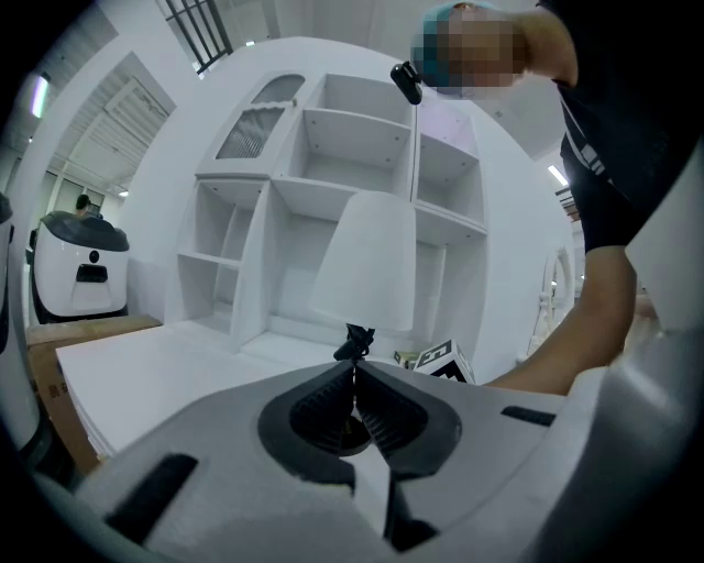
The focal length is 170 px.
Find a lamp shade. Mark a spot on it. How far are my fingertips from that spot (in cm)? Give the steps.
Where the fingertips would meet: at (363, 356), depth ≈ 11.0 cm
Lamp shade: at (370, 264), depth ≈ 18.0 cm
Forward = object depth − fingertip depth = 18.0 − 11.0 = 7.0 cm
Right of the fingertips ≈ 1.1 cm
Down from the fingertips ≈ -7.0 cm
Distance = √(forward² + right² + down²) = √(7.0² + 1.1² + (-7.0)²) = 10.0 cm
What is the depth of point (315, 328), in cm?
62.0
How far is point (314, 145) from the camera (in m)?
0.594
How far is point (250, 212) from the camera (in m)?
0.613
